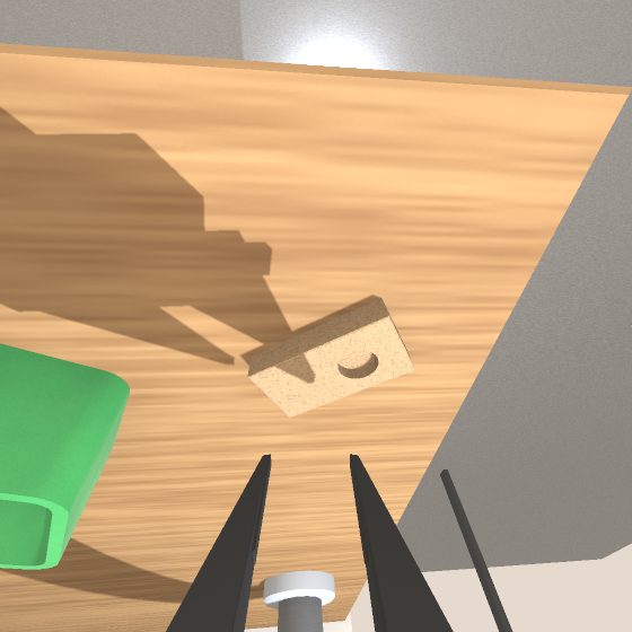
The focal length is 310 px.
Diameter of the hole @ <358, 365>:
1.9 cm
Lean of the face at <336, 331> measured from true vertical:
1 degree
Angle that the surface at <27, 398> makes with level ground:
90 degrees
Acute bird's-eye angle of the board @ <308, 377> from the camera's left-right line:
28 degrees
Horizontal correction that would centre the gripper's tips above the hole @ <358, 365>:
2.7 cm
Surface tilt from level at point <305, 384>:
0 degrees
